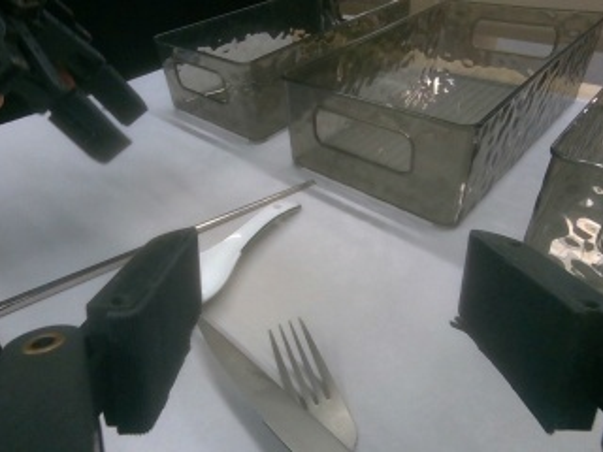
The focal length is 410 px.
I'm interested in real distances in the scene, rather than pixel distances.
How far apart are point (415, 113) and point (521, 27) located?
26.5cm

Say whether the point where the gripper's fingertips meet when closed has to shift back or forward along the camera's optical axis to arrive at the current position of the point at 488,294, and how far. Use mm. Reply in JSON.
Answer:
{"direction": "back", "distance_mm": 26}

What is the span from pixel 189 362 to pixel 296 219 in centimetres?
12.7

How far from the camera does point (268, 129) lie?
0.39 m

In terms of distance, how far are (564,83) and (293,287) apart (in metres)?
0.28

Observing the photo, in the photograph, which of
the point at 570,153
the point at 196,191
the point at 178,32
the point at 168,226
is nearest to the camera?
the point at 570,153

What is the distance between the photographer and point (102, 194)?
341 mm

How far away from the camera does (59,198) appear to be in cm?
34.3

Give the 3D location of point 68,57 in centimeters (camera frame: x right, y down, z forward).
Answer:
(-15.5, -11.2, 26.8)

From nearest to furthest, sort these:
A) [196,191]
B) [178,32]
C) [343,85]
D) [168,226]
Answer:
1. [168,226]
2. [196,191]
3. [343,85]
4. [178,32]

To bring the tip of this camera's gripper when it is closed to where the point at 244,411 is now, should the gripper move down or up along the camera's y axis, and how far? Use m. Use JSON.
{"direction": "down", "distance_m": 0.081}

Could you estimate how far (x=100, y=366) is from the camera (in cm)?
6.7

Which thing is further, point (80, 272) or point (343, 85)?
point (343, 85)

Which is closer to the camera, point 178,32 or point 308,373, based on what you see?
point 308,373

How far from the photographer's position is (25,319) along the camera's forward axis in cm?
24.4

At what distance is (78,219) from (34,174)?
0.338 ft

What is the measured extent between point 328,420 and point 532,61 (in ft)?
1.36

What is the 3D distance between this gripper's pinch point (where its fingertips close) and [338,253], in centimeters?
15.6

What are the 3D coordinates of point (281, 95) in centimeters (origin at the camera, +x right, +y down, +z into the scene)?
(-1.8, -12.1, 37.8)

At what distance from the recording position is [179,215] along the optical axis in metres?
0.31

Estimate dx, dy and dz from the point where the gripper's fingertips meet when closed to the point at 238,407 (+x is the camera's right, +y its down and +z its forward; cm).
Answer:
(-3.7, 8.0, 8.1)

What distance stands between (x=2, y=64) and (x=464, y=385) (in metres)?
0.27

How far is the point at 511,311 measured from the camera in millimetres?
80

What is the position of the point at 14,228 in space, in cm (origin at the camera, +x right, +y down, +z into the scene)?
(-22.6, 0.2, 31.5)

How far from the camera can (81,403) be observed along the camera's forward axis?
5.3 centimetres

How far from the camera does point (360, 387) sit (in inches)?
7.77
